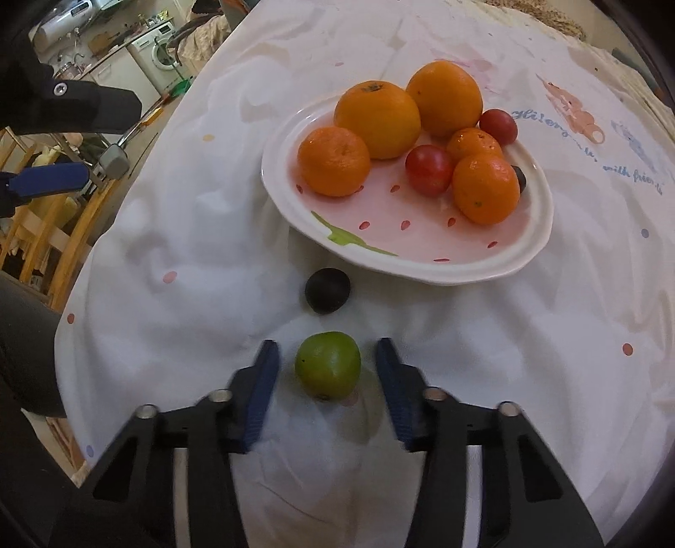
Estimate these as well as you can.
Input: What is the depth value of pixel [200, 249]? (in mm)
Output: 151
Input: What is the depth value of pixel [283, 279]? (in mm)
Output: 140
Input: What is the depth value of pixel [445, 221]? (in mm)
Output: 146
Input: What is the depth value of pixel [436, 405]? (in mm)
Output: 70
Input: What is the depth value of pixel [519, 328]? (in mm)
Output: 104
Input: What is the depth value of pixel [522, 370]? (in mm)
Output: 94
